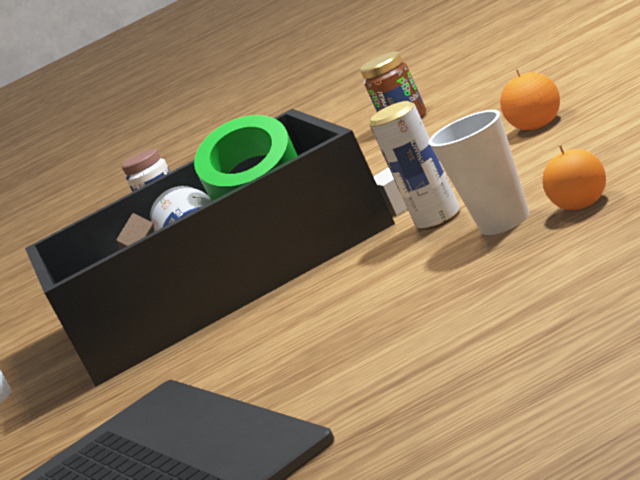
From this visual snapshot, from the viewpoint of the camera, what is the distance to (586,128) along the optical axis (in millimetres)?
1630

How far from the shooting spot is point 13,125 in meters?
3.797

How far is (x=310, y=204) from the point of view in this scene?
158.4 centimetres

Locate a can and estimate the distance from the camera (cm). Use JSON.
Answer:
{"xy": [414, 165], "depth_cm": 151.7}

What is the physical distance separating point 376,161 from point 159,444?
2.303ft

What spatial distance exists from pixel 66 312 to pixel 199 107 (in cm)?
134.6

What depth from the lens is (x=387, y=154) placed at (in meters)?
1.523

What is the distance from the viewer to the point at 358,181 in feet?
5.233

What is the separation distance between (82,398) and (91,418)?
0.242 ft

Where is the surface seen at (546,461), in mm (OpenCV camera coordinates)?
(157, 154, 991)

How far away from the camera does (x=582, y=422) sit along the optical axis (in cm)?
101.8

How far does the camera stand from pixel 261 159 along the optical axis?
5.957ft

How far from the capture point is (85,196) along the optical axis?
99.30 inches

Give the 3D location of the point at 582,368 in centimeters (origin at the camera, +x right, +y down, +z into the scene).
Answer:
(20.1, 9.9, 109.4)

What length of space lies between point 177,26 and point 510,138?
261.9 centimetres

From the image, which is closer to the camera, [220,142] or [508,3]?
[220,142]

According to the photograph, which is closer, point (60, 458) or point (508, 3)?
point (60, 458)

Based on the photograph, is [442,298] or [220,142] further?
[220,142]

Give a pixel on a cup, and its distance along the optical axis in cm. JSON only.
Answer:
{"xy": [482, 170], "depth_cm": 141.3}
